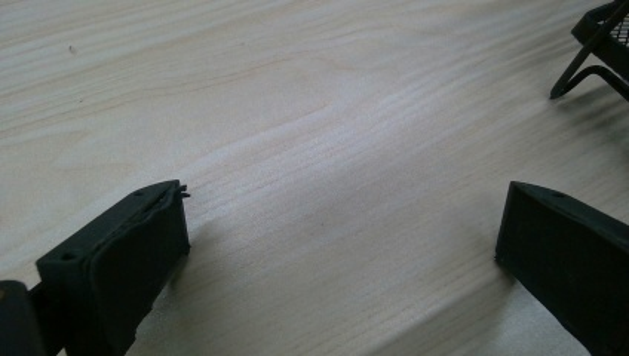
(1) From where this photo was taken, how far away is the point at (224,215)? No need to be exact.
Solution: about 11 centimetres
(2) Estimate how far from the lens the point at (134,223) is. No need to be exact.
Solution: about 7 centimetres
(3) Camera-to-point at (416,135) range? No need to be exact.
Solution: about 12 centimetres
(4) Along the viewing direction, how far away is the point at (181,120)? No need to be exact.
Solution: about 12 centimetres
